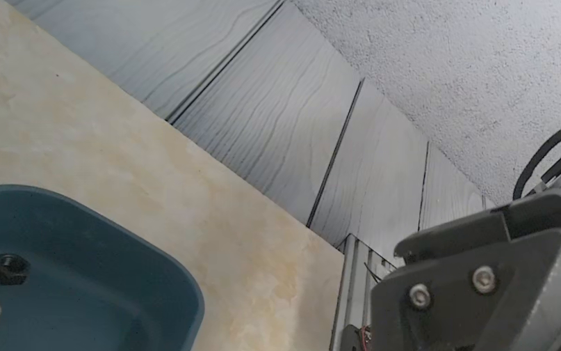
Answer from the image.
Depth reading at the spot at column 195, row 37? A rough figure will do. 0.75 meters
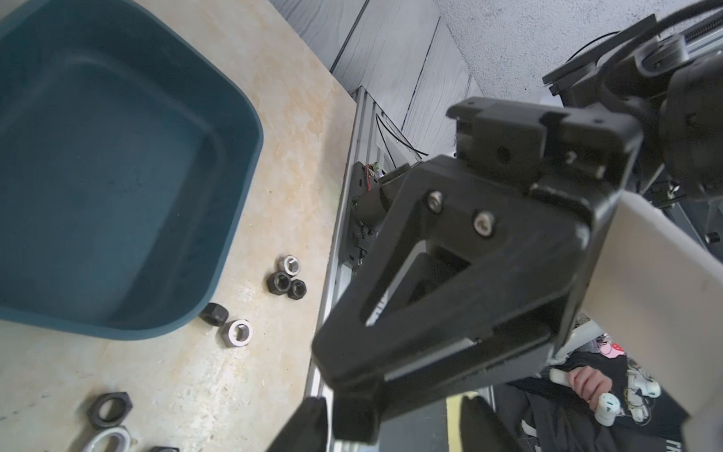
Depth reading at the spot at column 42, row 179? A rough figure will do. 0.24 meters
